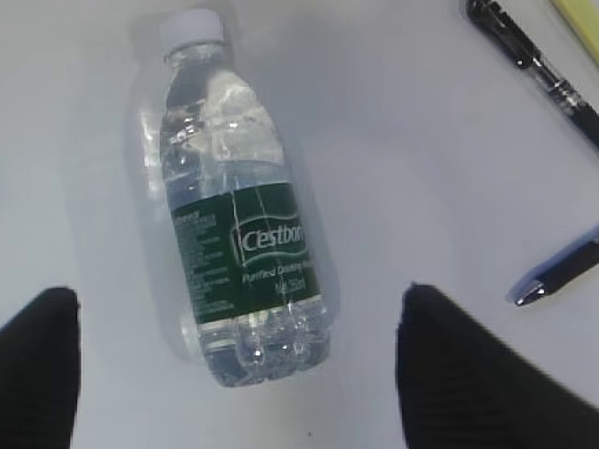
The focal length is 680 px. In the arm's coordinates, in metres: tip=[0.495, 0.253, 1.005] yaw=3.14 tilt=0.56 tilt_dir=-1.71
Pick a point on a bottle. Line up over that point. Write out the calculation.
Bottle: at (259, 309)
Where the gripper would land: (199, 303)
Gap right in the picture ≈ 0.026 m
Gap up in the picture ≈ -0.002 m
Picture right, in the arm's axes = (cos(yaw), sin(yaw)) = (cos(3.14), sin(3.14)) = (-1.000, 0.002)
Picture up, in the arm's axes = (-sin(yaw), cos(yaw)) = (-0.002, -1.000)
Move = gap right * picture right + gap up * picture up = 0.026 * (-1.000, 0.002) + (-0.002) * (-0.002, -1.000) = (-0.026, 0.002) m
Goal = tip + move = (0.495, 0.253) + (-0.026, 0.002) = (0.469, 0.255) m
Distance to move = sqrt((-0.026)^2 + 0.002^2) = 0.026 m
Lined up already (within 0.02 m)? 0.026 >= 0.02, so no
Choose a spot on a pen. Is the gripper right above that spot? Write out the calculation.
Pen: at (485, 13)
Where the gripper would land: (199, 303)
Gap right in the picture ≈ 0.158 m
Gap up in the picture ≈ 0.156 m
Picture right, in the arm's axes = (cos(yaw), sin(yaw)) = (cos(3.14), sin(3.14)) = (-1.000, 0.002)
Picture up, in the arm's axes = (-sin(yaw), cos(yaw)) = (-0.002, -1.000)
Move = gap right * picture right + gap up * picture up = 0.158 * (-1.000, 0.002) + 0.156 * (-0.002, -1.000) = (-0.158, -0.156) m
Goal = tip + move = (0.495, 0.253) + (-0.158, -0.156) = (0.337, 0.097) m
Distance to move = sqrt((-0.158)^2 + (-0.156)^2) = 0.222 m
Lined up (within 0.02 m)? 0.222 >= 0.02, so no
